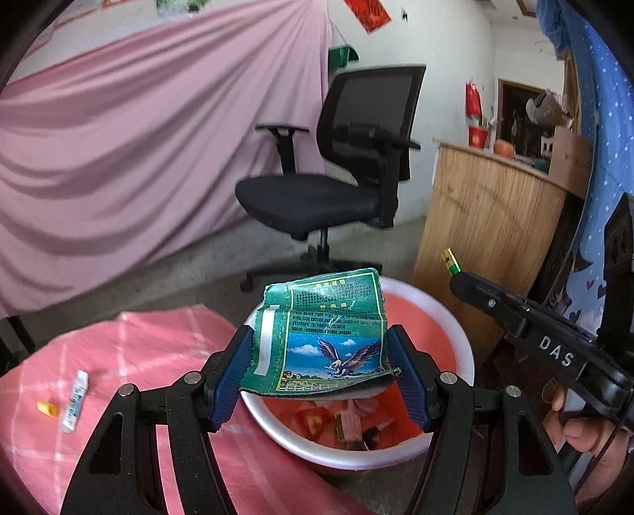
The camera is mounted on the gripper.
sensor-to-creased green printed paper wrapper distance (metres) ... 0.11
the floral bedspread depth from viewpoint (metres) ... Can't see any floral bedspread.
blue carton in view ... No.
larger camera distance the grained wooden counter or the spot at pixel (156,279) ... spot at pixel (156,279)
